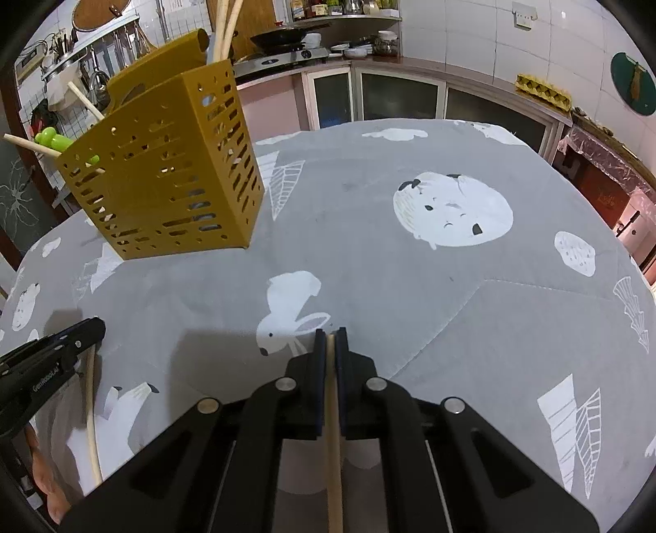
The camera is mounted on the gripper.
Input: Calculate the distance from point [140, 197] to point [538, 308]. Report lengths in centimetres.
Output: 28.4 cm.
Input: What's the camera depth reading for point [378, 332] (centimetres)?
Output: 13.0 cm.
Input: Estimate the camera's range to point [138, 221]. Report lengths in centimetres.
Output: 15.5 cm.
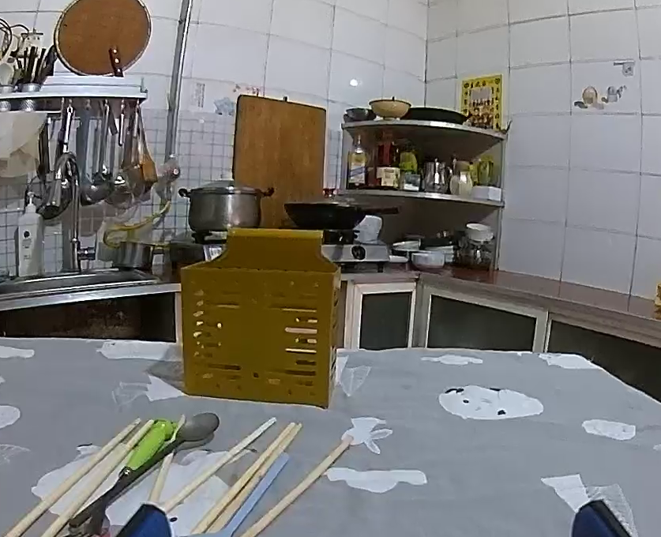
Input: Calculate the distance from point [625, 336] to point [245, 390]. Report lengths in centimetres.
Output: 111.3 cm.
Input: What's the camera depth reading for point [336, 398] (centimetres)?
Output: 47.7 cm.
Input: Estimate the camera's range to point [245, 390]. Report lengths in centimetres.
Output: 46.9 cm.
